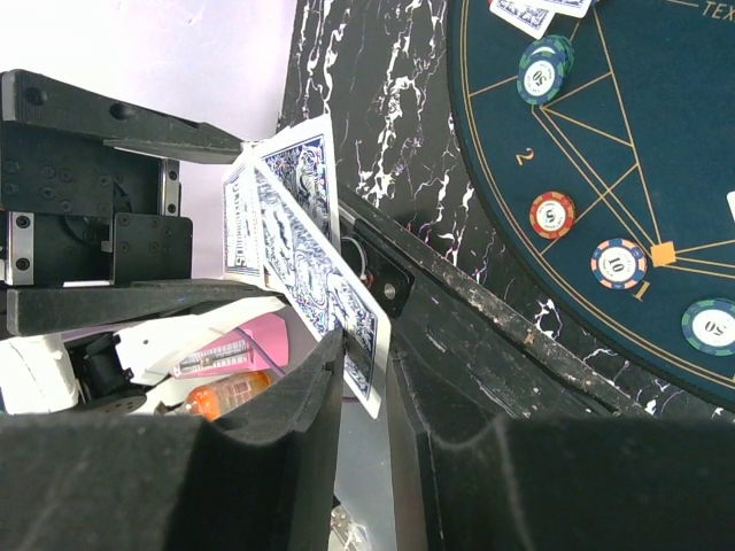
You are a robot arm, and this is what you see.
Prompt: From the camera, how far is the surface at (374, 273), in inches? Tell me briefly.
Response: Somewhere near 23.6 inches.

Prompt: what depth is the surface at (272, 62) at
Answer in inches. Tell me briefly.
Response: Approximately 27.3 inches.

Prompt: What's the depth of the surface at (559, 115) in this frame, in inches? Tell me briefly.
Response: Around 14.8 inches.

